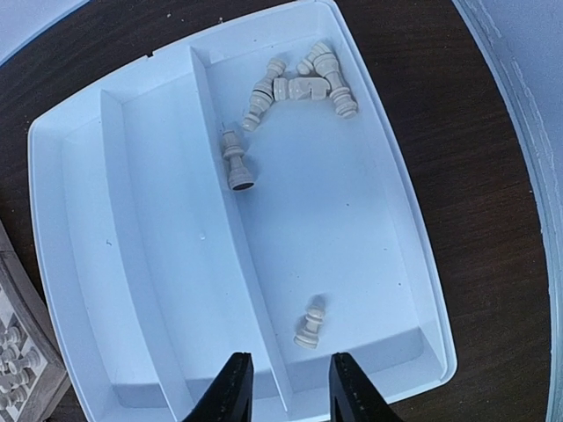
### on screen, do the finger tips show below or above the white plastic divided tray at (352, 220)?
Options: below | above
below

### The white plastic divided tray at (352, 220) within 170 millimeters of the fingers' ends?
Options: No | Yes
Yes

